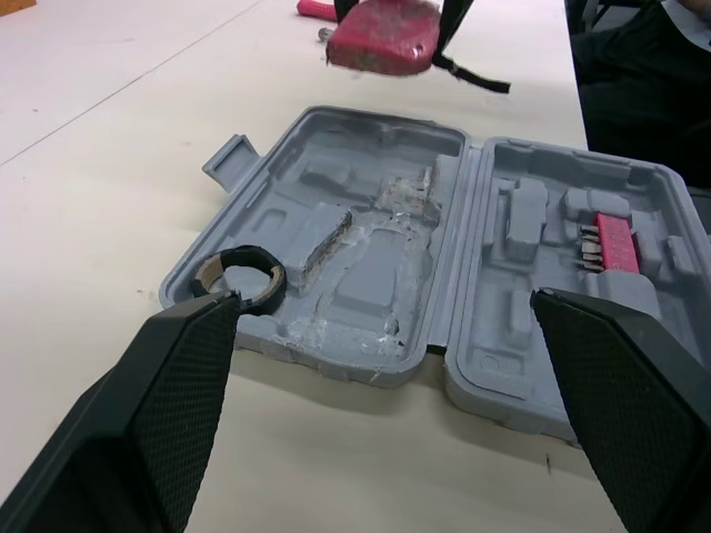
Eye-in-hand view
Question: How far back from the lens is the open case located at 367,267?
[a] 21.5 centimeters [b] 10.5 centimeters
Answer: a

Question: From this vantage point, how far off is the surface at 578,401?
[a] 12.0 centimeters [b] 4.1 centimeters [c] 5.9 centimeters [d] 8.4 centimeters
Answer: d

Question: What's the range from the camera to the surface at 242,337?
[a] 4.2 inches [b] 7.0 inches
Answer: b

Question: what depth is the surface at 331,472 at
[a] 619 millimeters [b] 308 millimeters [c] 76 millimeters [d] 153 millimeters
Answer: d

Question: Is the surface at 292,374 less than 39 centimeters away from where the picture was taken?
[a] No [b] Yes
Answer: b

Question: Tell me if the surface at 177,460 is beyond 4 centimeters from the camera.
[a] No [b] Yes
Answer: b

